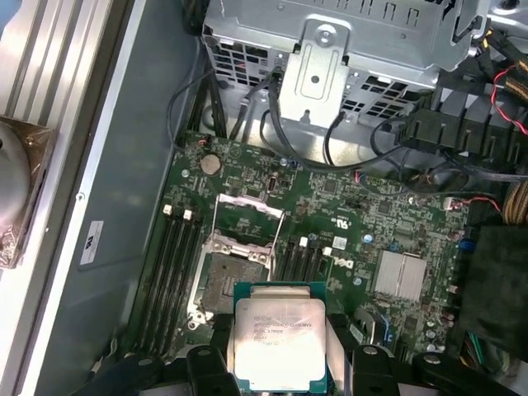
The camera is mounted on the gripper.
Would the NumPy slice img[:, :img.shape[1] // 2] include the silver heatsink?
No
If the silver heatsink were pushed directly toward the centre of the photo, which way would it move in the image, right or left?
Left
